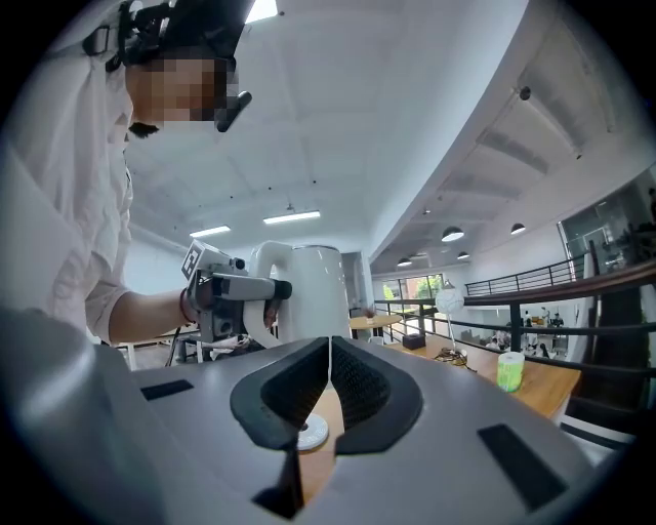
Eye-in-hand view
### Depth check: which is nearer the camera, the kettle or the surface at (442, 217)? Don't guess: give 'unknown' if it isn't shown.
kettle

### What's the depth of the surface at (379, 149) in this frame, in cm? Just the number.
233

